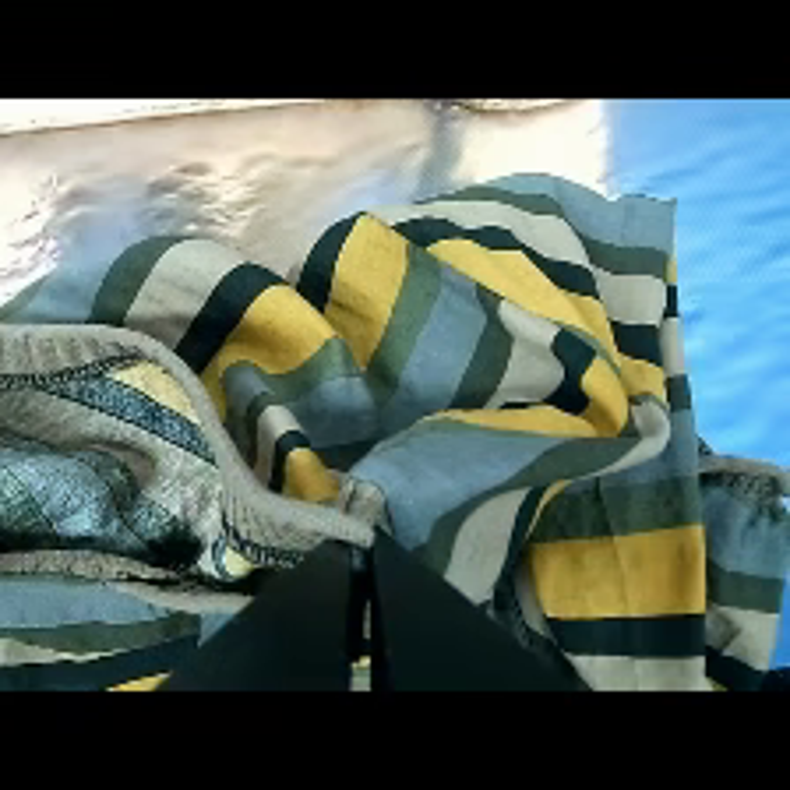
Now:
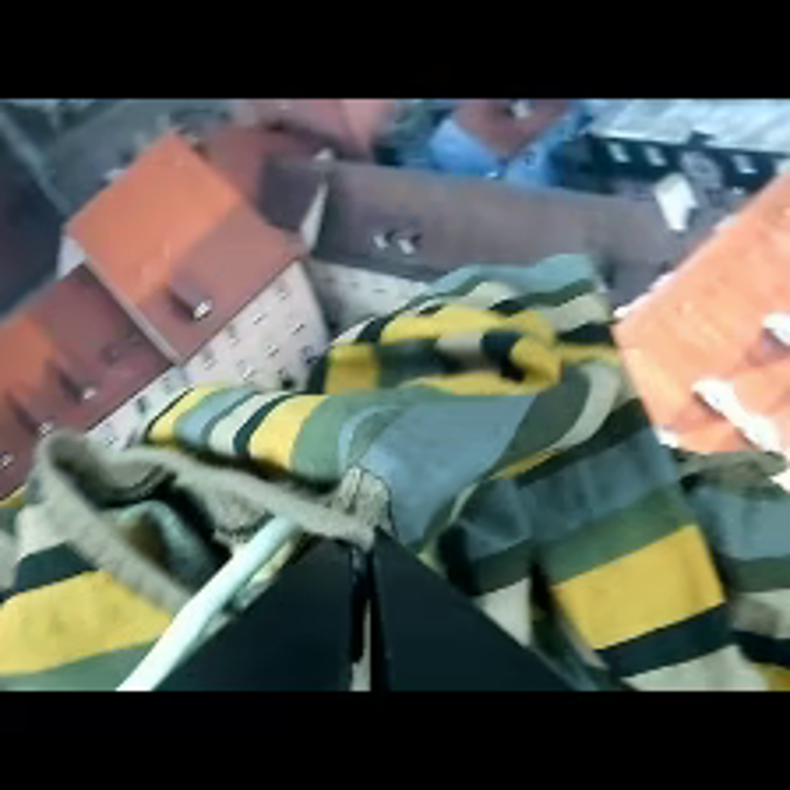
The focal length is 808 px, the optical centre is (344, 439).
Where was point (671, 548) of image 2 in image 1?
[667, 541]
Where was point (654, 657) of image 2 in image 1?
[605, 643]
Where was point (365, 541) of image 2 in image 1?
moved
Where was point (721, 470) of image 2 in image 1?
[742, 477]
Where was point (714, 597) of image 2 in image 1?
[694, 604]
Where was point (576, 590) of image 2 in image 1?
[551, 554]
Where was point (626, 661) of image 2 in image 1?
[573, 638]
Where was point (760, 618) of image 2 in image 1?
[720, 633]
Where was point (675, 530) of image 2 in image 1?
[677, 524]
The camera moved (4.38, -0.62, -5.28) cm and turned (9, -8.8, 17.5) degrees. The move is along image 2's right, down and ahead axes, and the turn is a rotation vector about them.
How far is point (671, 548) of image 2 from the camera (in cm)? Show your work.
Match in image 1: (667, 541)
Lens distortion: small
With the camera's turn undone = (667, 541) rotated by (-9, 8.8, -17.5) degrees = (869, 551)
Parallax in x = 869 - 671 = 198 px
Pixels from centre = 869 - 344 = 525 px
Depth = (focal length · move right - pixels from centre · move ahead) / parallax = (808 · 4.38 - 525 · (-5.28)) / 198 = (3539.04 - (-2772)) / 198 = 6311.04 / 198 = 31.9 cm
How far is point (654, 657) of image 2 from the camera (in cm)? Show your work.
Match in image 1: (605, 643)
Lens distortion: small
With the camera's turn undone = (605, 643) rotated by (-9, 8.8, -17.5) degrees = (843, 682)
Parallax in x = 843 - 654 = 189 px
Pixels from centre = 843 - 344 = 499 px
Depth = (focal length · move right - pixels from centre · move ahead) / parallax = (808 · 4.38 - 499 · (-5.28)) / 189 = (3539.04 - (-2634.72)) / 189 = 6173.76 / 189 = 32.7 cm
